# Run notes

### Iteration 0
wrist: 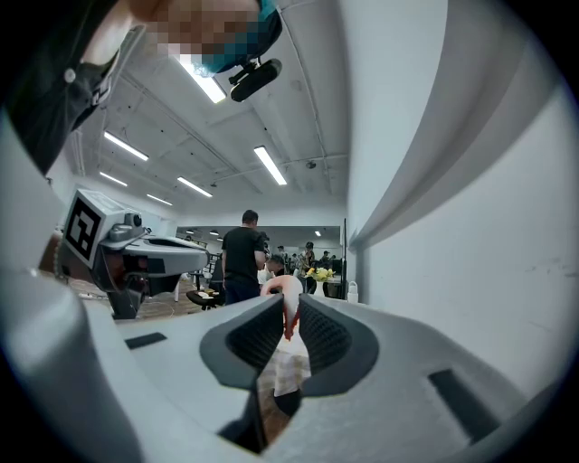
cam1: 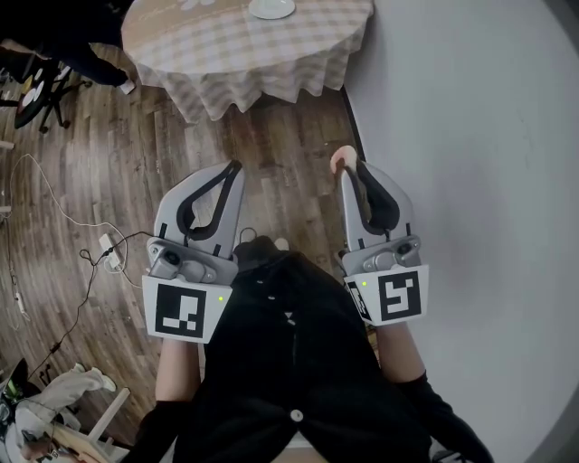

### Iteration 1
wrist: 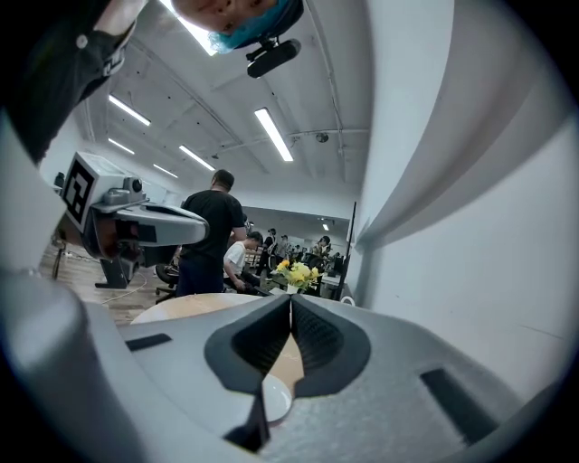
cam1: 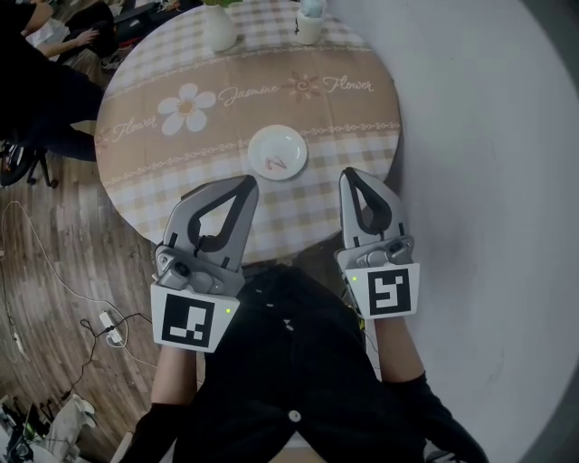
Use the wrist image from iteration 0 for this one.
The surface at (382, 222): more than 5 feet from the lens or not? No
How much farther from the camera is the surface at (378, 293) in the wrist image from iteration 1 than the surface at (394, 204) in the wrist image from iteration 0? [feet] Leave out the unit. 0.8
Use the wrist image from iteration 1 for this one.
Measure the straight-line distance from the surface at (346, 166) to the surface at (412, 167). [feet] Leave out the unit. 8.7
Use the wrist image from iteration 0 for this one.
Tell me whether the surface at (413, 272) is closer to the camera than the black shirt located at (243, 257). Yes
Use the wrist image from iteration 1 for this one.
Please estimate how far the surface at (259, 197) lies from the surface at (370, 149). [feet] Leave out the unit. 11.0
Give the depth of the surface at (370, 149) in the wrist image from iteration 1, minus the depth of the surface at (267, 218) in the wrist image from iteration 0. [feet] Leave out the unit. -9.7
